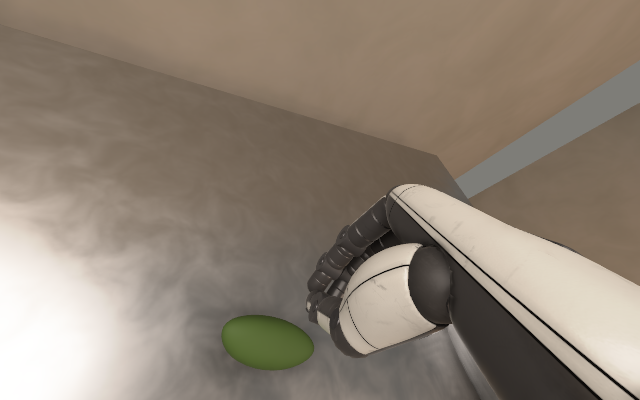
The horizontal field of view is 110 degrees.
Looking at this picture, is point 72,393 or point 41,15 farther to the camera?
point 41,15

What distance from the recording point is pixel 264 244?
1.255 ft

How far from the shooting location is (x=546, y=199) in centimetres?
274.7

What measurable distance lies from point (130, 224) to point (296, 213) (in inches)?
10.21

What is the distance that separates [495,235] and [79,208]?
16.12 inches

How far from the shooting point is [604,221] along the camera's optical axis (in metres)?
2.40

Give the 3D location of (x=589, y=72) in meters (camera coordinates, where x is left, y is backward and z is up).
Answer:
(-1.515, -1.260, 0.717)

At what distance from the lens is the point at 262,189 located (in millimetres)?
445

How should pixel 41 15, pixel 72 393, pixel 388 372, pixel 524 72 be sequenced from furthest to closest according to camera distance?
1. pixel 524 72
2. pixel 41 15
3. pixel 388 372
4. pixel 72 393

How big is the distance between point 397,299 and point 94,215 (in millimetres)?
366

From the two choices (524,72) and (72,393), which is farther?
(524,72)

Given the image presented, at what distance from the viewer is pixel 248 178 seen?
0.44 meters

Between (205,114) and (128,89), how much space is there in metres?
0.13

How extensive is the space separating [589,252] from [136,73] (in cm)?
398.8

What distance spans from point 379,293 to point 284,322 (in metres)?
0.23

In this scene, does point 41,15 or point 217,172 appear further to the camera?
point 41,15

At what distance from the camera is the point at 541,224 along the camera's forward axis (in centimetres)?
277.7

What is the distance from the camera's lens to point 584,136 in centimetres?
251.8

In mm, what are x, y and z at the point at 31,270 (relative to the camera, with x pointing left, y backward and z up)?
(294, -228, -72)

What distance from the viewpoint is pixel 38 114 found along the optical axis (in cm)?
30.8

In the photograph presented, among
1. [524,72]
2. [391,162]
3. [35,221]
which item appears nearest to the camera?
[35,221]

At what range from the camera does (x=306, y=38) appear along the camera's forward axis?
0.64 meters

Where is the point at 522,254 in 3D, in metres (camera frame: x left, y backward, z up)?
(-0.064, -0.071, -0.017)
